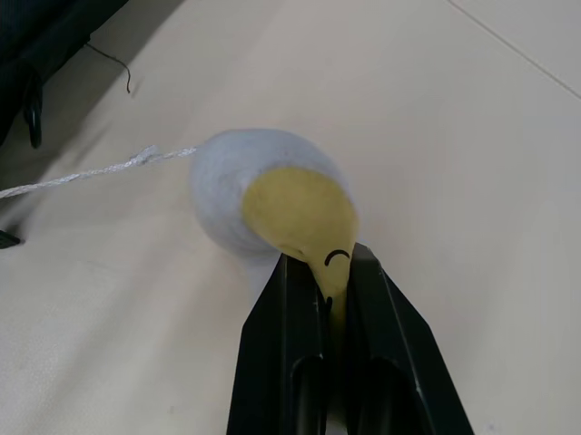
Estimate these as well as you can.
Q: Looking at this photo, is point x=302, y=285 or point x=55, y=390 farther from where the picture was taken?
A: point x=55, y=390
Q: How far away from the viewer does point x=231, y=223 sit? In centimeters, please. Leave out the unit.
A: 9.0
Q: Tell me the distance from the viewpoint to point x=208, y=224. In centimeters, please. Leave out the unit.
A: 9.7
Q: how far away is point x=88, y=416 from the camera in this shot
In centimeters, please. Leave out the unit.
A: 10.4
